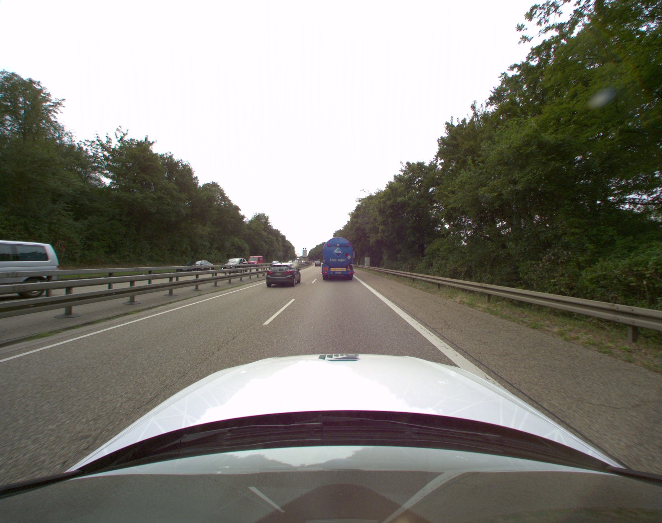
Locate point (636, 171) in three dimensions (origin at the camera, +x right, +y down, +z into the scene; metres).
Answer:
(12.98, -3.78, 10.69)

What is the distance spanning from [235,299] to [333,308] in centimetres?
459

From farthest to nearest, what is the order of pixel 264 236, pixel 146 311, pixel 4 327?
pixel 264 236, pixel 146 311, pixel 4 327

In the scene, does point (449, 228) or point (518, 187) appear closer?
point (518, 187)

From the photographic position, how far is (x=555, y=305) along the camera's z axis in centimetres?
562

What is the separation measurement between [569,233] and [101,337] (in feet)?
44.5

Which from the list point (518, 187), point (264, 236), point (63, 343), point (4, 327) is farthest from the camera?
point (264, 236)

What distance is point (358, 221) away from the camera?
154 ft

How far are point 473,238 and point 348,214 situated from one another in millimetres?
47796

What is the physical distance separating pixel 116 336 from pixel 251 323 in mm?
2646

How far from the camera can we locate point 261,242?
253 ft

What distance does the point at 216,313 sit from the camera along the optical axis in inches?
292

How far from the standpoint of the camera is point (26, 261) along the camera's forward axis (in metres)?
8.35

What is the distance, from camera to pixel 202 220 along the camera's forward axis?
38706 millimetres

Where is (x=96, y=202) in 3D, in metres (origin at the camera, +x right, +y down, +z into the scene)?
(-27.59, -6.59, 28.58)

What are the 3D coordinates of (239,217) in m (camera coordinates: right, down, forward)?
(-23.70, -10.23, 60.87)

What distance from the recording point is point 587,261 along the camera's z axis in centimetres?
860

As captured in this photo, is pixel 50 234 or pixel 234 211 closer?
pixel 50 234

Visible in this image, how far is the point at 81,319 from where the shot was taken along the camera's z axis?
20.9 feet

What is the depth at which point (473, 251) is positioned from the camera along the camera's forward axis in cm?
1549

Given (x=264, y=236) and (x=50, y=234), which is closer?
(x=50, y=234)

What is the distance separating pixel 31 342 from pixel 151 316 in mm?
2328

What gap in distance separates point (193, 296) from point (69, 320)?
4645mm
